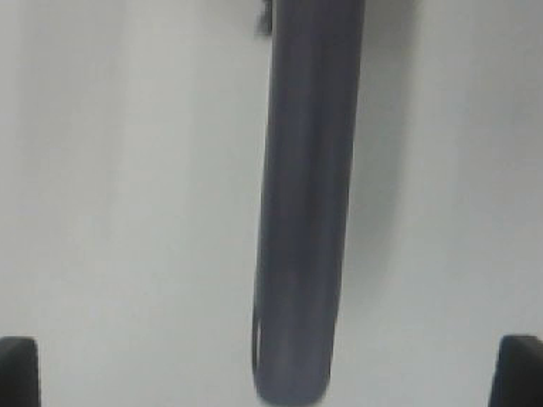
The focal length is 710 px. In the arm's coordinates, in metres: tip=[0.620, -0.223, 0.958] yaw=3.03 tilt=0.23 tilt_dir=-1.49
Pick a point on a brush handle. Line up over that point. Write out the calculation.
Brush handle: pixel (308, 170)
Going straight down, the gripper lands at: (272, 261)
Offset right in the image ≈ 0.010 m
Offset up in the image ≈ 0.027 m
Image right, in the arm's axes = (cos(yaw), sin(yaw)) = (cos(3.03), sin(3.03)) = (-0.994, 0.111)
Image up, in the arm's axes = (-sin(yaw), cos(yaw)) = (-0.111, -0.994)
Move = offset right × image right + offset up × image up = 0.010 × (-0.994, 0.111) + 0.027 × (-0.111, -0.994) = (-0.013, -0.026) m
Goal = tip + move = (0.620, -0.223) + (-0.013, -0.026) = (0.607, -0.249) m
Distance to move = √((-0.013)² + (-0.026)²) = 0.029 m
Lined up already (within 0.02 m)? 0.029 ≥ 0.02, so no
